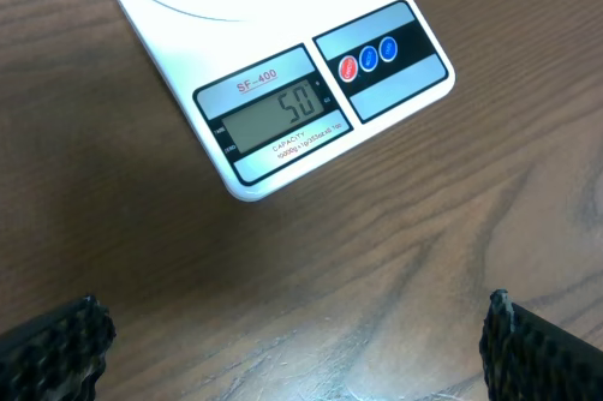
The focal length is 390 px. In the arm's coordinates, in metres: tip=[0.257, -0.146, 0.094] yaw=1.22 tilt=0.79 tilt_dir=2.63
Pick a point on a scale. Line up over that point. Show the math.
Scale: at (300, 59)
Where the gripper would land: (263, 318)
Gap right in the image ≈ 0.012 m
Gap up in the image ≈ 0.132 m
Image right, in the arm's axes = (cos(yaw), sin(yaw)) = (cos(1.22), sin(1.22)) = (0.344, 0.939)
Image up, in the arm's axes = (-sin(yaw), cos(yaw)) = (-0.939, 0.344)
Move = gap right × image right + gap up × image up = 0.012 × (0.344, 0.939) + 0.132 × (-0.939, 0.344) = (-0.120, 0.057) m
Target = tip + move = (0.257, -0.146) + (-0.120, 0.057) = (0.137, -0.089) m
Length of the move = √((-0.120)² + 0.057²) = 0.133 m
Lined up to begin with (within 0.02 m)? 0.133 ≥ 0.02, so no
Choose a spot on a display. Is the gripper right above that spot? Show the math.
Display: at (292, 106)
Where the gripper would land: (263, 318)
Gap right in the image ≈ 0.009 m
Gap up in the image ≈ 0.106 m
Image right, in the arm's axes = (cos(yaw), sin(yaw)) = (cos(1.22), sin(1.22)) = (0.344, 0.939)
Image up, in the arm's axes = (-sin(yaw), cos(yaw)) = (-0.939, 0.344)
Move = gap right × image right + gap up × image up = 0.009 × (0.344, 0.939) + 0.106 × (-0.939, 0.344) = (-0.096, 0.045) m
Target = tip + move = (0.257, -0.146) + (-0.096, 0.045) = (0.161, -0.101) m
Length of the move = √((-0.096)² + 0.045²) = 0.106 m
Lined up (within 0.02 m)? 0.106 ≥ 0.02, so no
